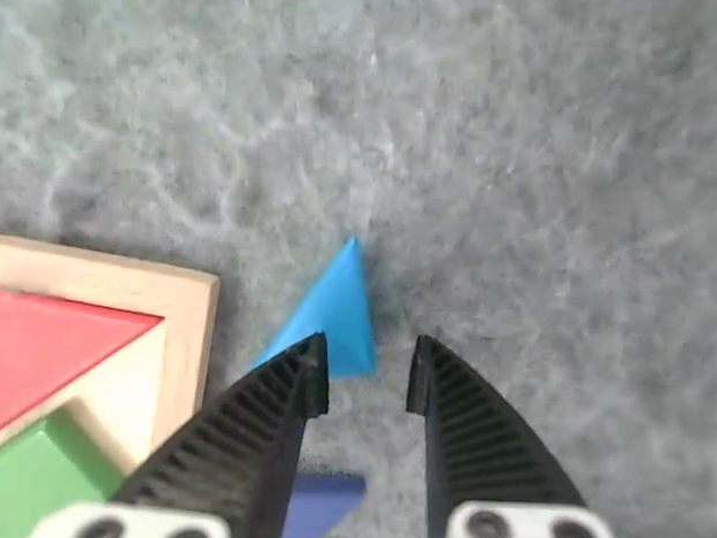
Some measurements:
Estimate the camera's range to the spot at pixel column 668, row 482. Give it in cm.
15.1 centimeters
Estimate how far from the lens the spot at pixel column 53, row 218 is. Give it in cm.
12.8 centimeters
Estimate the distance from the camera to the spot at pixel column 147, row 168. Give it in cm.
12.7 centimeters
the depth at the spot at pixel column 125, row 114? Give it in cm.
12.4 centimeters
